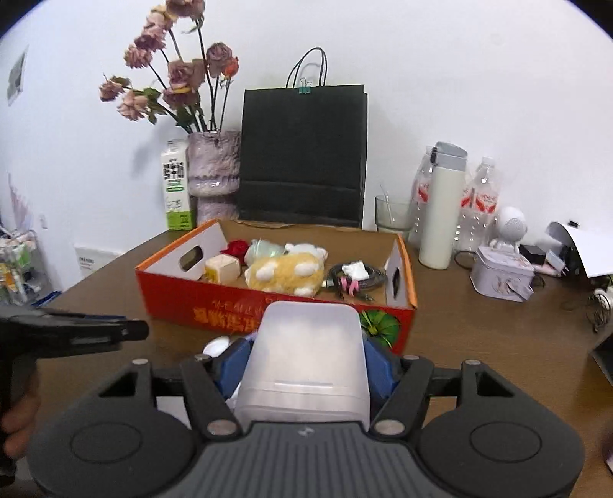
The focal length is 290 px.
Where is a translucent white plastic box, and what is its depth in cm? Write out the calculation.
Pixel: (306, 356)
Edge pixels: (246, 364), (366, 365)
Apparent size = sqrt((366 - 246)^2 + (365 - 364)^2) = 120 px
Physical size ≈ 4.6 cm
Distance = focal length * physical size / apparent size = 290 * 4.6 / 120 = 11.1 cm
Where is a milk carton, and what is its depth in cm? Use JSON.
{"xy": [175, 184], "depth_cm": 60.3}
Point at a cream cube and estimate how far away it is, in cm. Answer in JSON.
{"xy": [224, 268], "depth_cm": 40.4}
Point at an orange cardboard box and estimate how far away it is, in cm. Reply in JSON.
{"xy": [238, 310], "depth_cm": 28.7}
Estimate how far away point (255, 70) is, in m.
0.526
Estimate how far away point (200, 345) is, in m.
0.293
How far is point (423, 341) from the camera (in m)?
0.309
